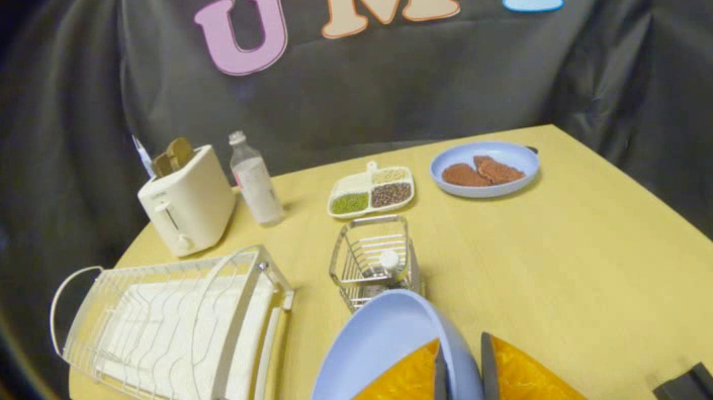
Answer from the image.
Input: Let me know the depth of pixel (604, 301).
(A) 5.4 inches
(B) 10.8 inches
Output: B
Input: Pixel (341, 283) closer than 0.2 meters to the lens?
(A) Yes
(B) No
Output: B
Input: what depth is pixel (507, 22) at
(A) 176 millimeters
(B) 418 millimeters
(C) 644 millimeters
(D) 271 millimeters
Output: C
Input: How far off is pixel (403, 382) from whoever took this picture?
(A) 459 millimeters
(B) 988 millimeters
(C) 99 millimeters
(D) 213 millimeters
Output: C
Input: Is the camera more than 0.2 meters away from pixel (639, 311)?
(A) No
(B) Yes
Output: B
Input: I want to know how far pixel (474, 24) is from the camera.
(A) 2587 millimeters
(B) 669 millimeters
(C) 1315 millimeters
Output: B
